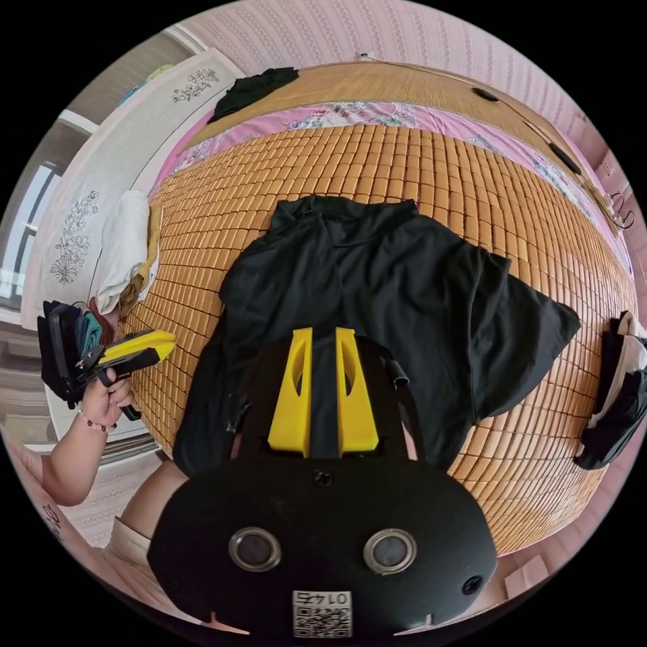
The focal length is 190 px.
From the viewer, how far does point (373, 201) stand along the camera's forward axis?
0.298m

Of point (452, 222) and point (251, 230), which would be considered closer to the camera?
point (452, 222)

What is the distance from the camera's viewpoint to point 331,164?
336 millimetres

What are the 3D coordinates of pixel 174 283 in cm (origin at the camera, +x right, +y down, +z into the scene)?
(-41.5, -12.9, 41.6)

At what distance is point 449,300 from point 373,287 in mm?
122

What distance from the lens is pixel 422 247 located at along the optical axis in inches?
10.35

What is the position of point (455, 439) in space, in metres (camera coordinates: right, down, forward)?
(0.202, 0.167, 0.223)

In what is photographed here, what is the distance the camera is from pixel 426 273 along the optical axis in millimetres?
263

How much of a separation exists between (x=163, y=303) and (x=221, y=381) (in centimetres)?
32.7

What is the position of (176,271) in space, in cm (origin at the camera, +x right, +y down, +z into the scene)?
(-41.5, -16.3, 41.9)

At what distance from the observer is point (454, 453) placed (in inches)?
8.67

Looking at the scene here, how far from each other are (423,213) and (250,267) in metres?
0.338

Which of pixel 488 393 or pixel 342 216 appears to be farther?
pixel 342 216

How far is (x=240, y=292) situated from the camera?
34.1 cm

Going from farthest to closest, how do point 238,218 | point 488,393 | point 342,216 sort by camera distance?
point 238,218 > point 342,216 > point 488,393

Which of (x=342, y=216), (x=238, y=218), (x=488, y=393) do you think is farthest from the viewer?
(x=238, y=218)

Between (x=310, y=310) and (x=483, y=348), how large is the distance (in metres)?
0.283

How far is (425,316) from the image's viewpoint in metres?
0.260

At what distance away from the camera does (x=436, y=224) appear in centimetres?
25.2

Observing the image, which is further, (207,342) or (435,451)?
(207,342)

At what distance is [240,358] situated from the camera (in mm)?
326

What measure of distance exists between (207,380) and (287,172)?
0.509m

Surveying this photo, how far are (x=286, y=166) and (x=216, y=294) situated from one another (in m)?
0.362
